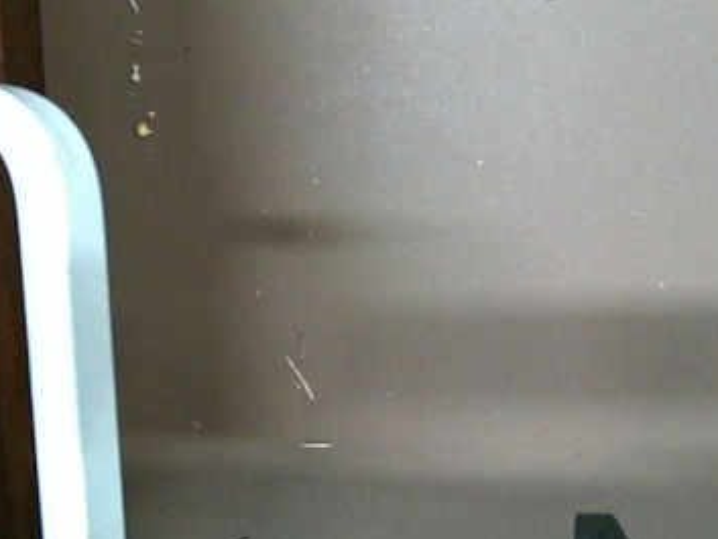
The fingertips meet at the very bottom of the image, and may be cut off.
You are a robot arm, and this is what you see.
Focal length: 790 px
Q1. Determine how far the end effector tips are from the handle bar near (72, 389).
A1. 7.3 centimetres.

